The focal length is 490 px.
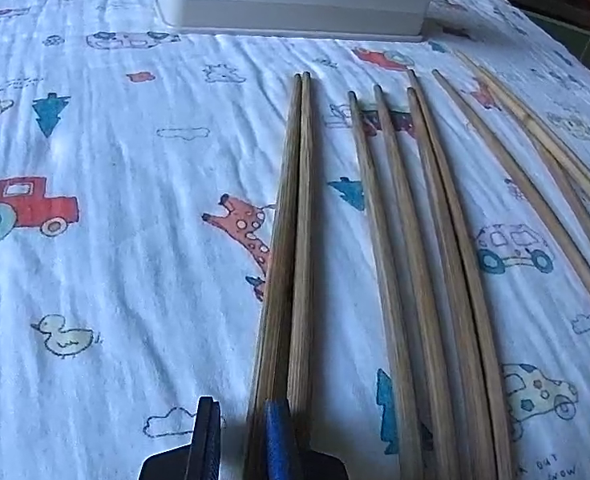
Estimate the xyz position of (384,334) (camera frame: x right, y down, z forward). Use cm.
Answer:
(3.0, 3.1, 16.1)

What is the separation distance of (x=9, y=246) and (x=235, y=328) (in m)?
0.085

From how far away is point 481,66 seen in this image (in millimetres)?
350

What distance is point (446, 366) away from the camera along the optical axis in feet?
0.510

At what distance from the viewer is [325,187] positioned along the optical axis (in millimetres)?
204

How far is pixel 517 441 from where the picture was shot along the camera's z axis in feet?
0.468

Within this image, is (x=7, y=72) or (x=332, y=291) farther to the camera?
(x=7, y=72)

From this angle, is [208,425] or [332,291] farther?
[332,291]

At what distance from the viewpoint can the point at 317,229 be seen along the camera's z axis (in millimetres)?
186

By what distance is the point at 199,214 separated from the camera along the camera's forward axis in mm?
179

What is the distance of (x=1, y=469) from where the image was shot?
0.104m

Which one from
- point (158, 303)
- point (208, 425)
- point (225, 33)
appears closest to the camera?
point (208, 425)

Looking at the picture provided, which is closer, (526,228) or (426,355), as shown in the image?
(426,355)

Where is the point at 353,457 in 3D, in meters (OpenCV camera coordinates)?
(0.018, 0.061, 0.130)

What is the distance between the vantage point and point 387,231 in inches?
7.34

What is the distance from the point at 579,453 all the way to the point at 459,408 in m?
0.053

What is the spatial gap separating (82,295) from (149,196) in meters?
0.051

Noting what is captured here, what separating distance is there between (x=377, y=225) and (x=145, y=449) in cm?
11.6

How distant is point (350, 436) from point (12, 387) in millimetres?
100

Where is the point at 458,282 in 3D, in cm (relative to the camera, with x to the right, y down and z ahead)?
(6.1, 1.5, 17.6)

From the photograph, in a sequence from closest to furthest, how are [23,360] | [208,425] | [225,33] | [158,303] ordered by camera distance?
[208,425]
[23,360]
[158,303]
[225,33]

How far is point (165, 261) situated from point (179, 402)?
0.167 feet

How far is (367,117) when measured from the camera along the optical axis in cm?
24.7
